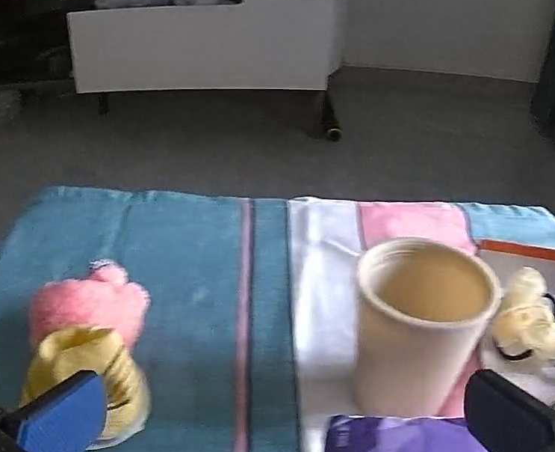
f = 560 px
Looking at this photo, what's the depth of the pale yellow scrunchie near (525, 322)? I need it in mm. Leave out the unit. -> 359
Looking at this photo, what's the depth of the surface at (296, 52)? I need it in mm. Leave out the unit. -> 1186
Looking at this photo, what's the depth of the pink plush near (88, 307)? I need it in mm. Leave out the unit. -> 357
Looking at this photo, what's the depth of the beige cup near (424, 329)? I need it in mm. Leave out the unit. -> 282
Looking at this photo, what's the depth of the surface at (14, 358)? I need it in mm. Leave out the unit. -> 382
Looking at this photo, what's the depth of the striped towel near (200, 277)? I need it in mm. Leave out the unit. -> 464
